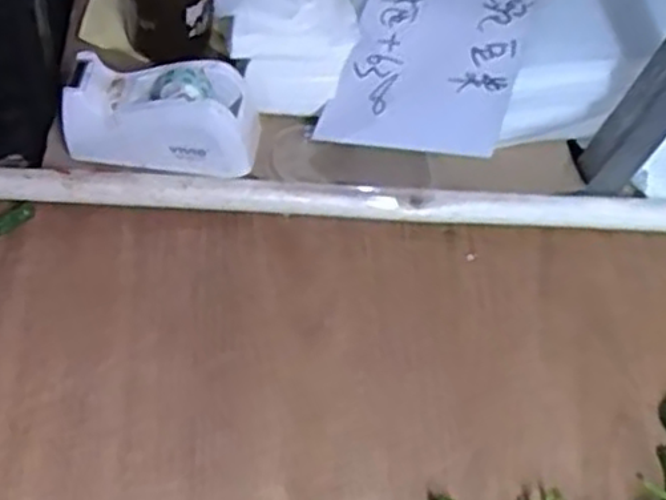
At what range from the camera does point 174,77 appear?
1.946 feet

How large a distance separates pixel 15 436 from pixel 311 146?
0.313m

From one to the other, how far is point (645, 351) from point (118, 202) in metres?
0.396

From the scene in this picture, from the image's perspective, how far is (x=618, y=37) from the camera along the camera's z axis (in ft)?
2.084

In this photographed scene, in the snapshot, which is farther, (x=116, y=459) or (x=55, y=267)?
(x=55, y=267)

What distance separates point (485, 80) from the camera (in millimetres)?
634

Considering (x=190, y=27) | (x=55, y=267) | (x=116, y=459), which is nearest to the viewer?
(x=116, y=459)

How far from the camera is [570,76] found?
64.5 cm

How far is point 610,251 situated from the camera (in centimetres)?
68.8

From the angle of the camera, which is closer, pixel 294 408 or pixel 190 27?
pixel 294 408

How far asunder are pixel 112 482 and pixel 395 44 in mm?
388

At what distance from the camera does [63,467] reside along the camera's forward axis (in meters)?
0.536

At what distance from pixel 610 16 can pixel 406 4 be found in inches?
5.96

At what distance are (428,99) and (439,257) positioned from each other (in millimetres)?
119

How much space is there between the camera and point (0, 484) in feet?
1.721

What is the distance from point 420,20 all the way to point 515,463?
1.106 feet

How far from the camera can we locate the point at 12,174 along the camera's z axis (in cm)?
60.9

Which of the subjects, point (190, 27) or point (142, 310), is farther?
point (190, 27)

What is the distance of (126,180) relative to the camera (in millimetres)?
627

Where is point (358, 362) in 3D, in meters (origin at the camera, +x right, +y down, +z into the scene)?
(0.016, 0.078, 0.609)

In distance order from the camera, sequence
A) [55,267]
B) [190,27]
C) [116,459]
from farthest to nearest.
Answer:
1. [190,27]
2. [55,267]
3. [116,459]

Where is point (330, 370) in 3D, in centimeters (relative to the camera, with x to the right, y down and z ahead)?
(-0.4, 8.3, 60.2)

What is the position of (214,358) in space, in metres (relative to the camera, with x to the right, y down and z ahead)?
(-0.082, 0.074, 0.584)
